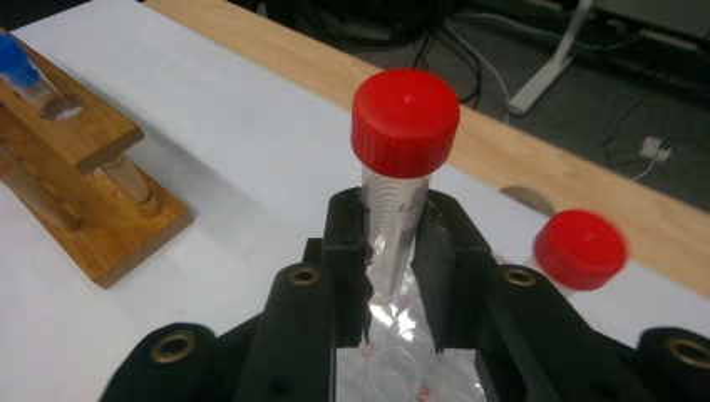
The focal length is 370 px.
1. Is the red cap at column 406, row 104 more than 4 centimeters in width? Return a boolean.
false
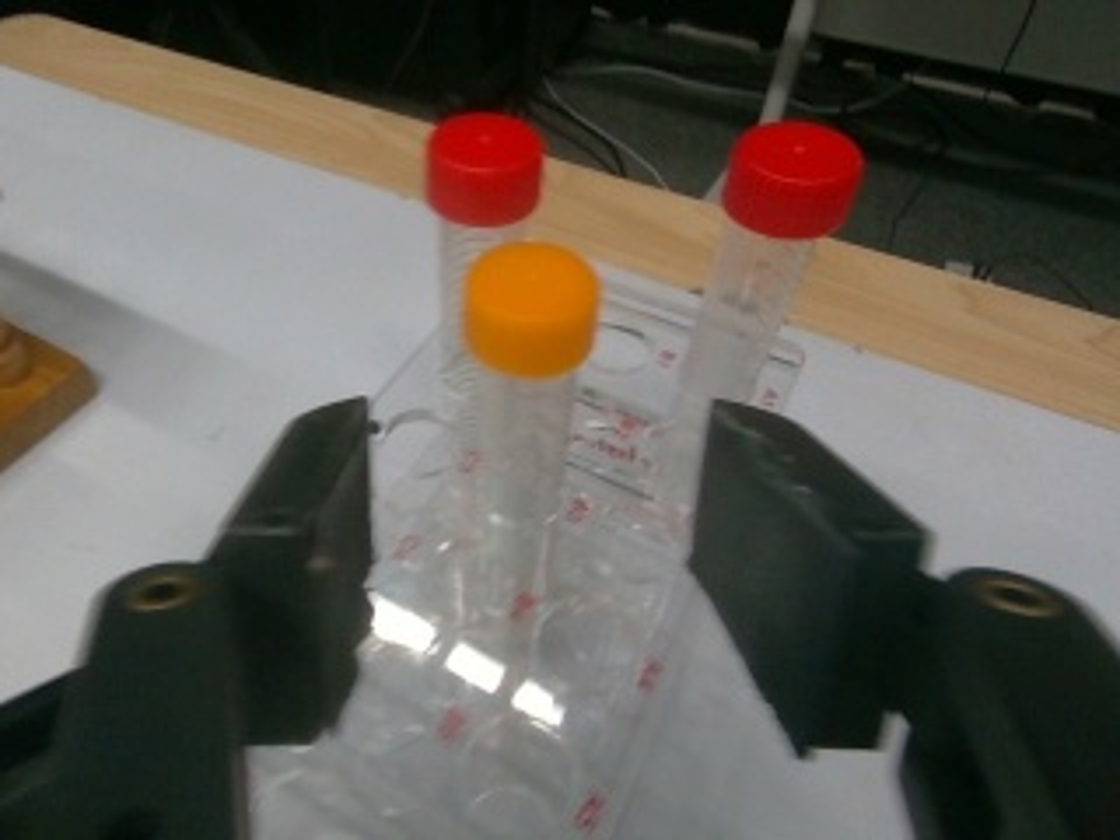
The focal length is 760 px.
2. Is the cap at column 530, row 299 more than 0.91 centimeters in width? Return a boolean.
true
